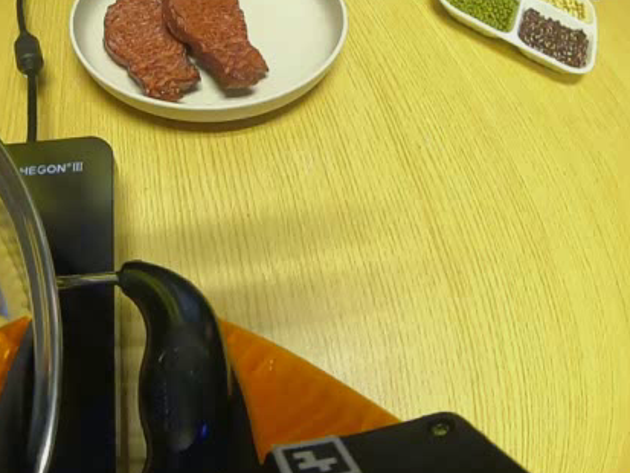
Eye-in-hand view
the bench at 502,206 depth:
32.1 centimetres
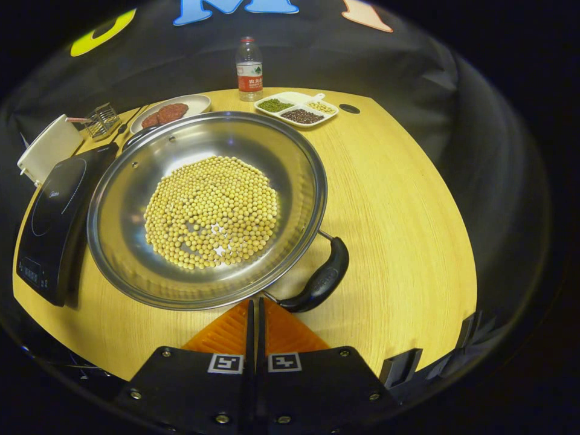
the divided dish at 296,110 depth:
36.5 centimetres
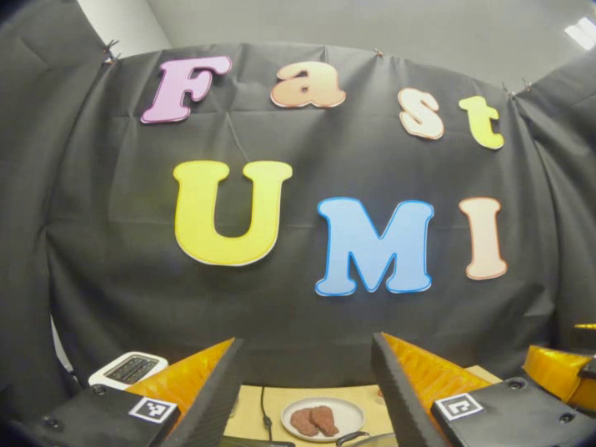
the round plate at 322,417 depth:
49.7 centimetres
